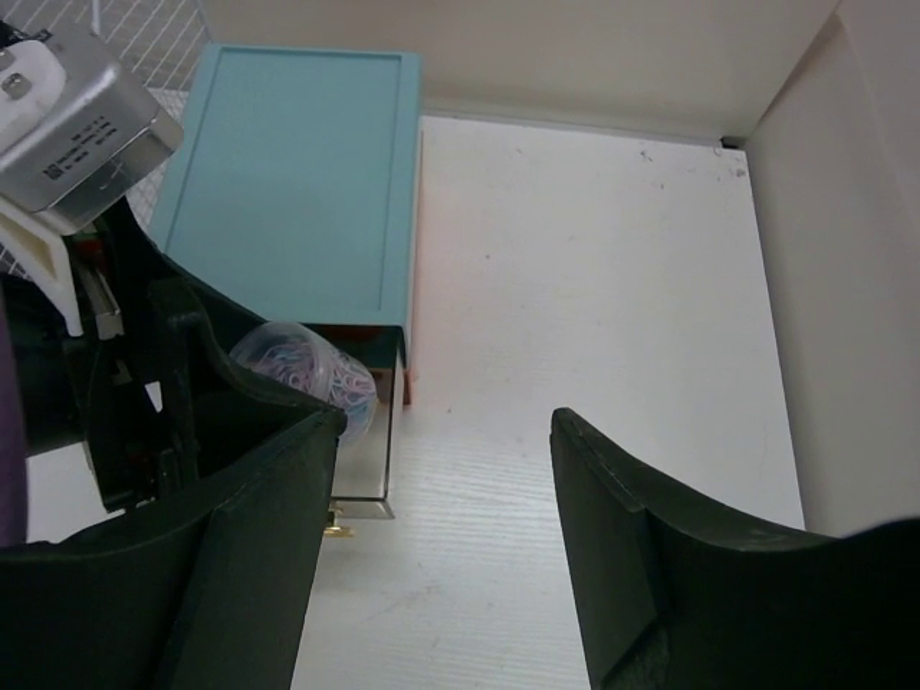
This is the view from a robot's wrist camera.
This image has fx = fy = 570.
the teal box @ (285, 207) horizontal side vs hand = Left
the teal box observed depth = 36.0cm
